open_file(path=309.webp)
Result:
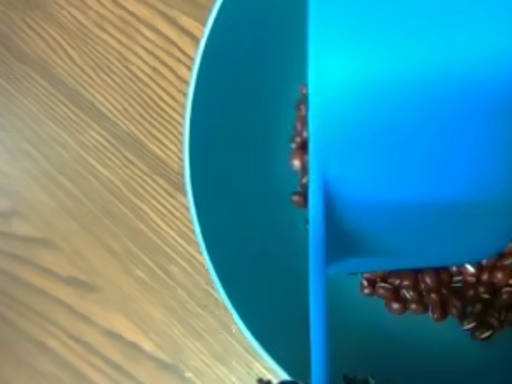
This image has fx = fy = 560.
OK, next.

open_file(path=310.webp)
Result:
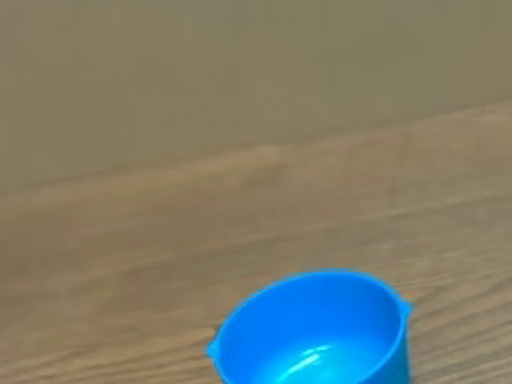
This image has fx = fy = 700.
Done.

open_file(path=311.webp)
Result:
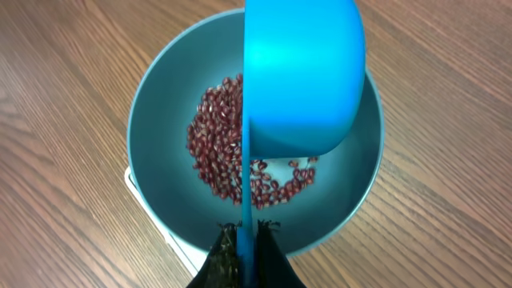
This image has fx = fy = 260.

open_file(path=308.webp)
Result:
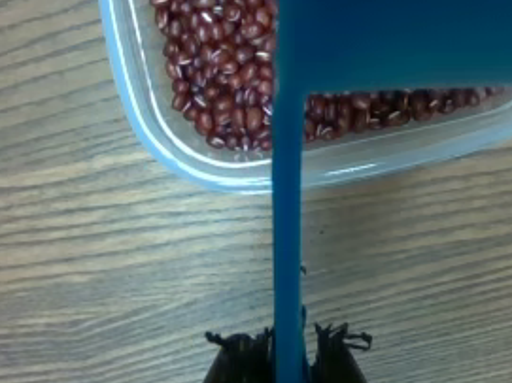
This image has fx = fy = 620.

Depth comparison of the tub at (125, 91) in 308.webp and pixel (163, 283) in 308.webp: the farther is pixel (163, 283) in 308.webp.
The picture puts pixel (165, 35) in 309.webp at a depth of 319 mm.
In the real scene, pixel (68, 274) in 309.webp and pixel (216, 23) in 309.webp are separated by 235 mm, point to point.
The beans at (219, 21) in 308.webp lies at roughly 225 mm from the camera.
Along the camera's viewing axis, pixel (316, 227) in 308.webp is 285 mm out.
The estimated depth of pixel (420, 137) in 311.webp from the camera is 247 mm.
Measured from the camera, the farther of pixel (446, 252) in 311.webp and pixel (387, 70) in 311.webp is pixel (387, 70) in 311.webp.
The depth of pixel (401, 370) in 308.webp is 292 mm.
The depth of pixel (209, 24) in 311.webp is 186 mm.
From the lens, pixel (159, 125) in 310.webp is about 642 mm away.
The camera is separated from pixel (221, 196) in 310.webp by 566 mm.
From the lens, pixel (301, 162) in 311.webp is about 222 mm away.
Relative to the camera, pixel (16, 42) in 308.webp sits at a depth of 282 mm.
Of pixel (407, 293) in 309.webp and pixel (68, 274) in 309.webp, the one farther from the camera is pixel (68, 274) in 309.webp.
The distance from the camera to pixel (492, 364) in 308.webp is 288 mm.
